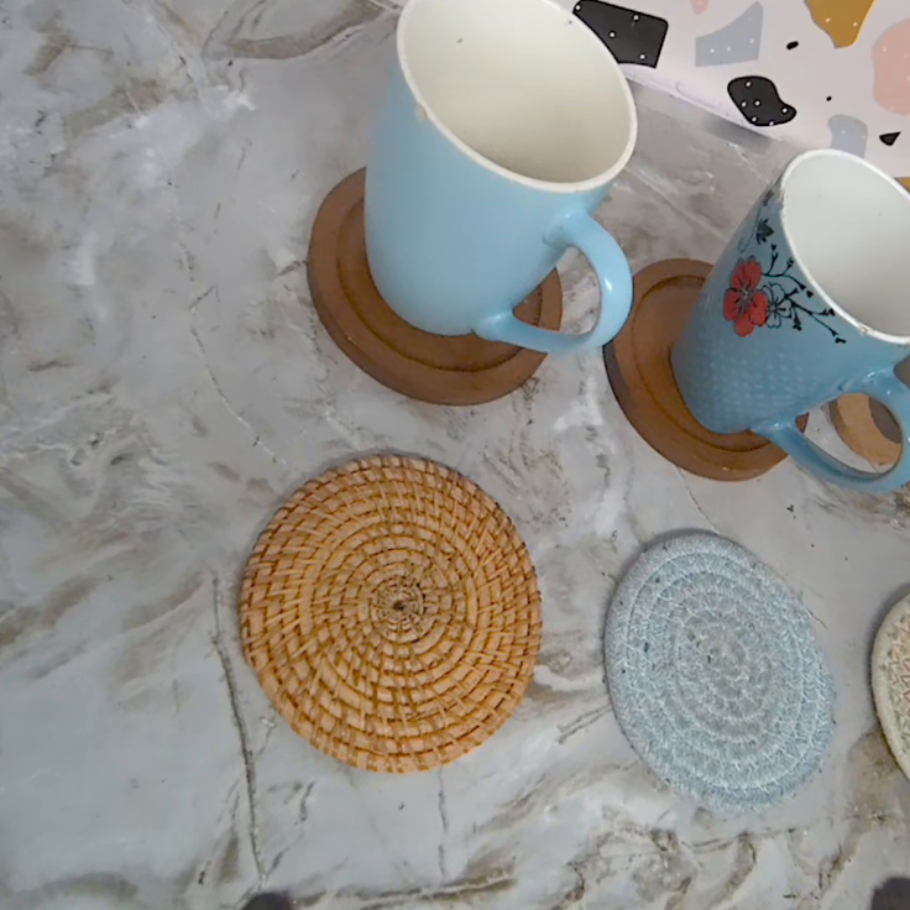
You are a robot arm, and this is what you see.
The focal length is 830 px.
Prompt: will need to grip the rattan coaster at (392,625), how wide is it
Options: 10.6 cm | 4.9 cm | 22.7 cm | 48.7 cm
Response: 10.6 cm

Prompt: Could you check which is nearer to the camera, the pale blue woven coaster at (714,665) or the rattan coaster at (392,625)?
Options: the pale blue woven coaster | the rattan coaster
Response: the rattan coaster

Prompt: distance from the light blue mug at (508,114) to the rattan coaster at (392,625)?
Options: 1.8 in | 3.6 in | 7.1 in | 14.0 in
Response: 7.1 in

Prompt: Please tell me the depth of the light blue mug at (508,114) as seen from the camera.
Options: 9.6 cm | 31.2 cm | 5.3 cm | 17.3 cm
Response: 31.2 cm

